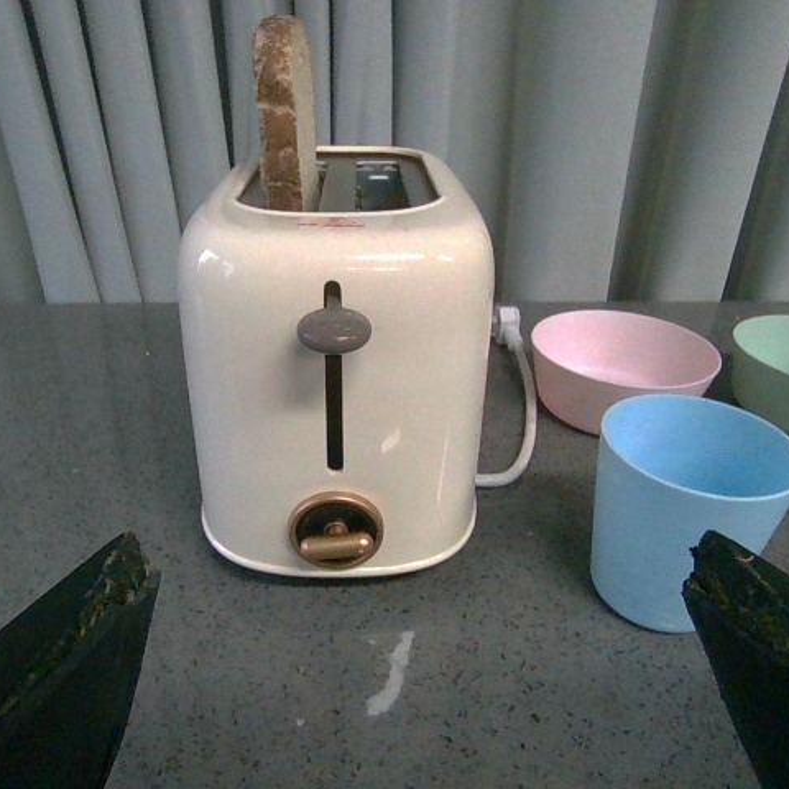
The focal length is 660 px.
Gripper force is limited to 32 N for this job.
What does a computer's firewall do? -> Filters network traffic
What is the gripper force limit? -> 32 N
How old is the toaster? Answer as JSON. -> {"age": null, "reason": "can't tell from the photo"}
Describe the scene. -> A cream toaster with a slice of bread sticking out of its top stands on a speckled grey surface in front of grey curtains. To its right are a blue cup, a pink bowl and part of a green container. Two dark gripper fingers reach in from the lower corners.
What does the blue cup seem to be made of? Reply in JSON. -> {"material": "plastic"}
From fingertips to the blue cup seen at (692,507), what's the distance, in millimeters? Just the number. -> 178
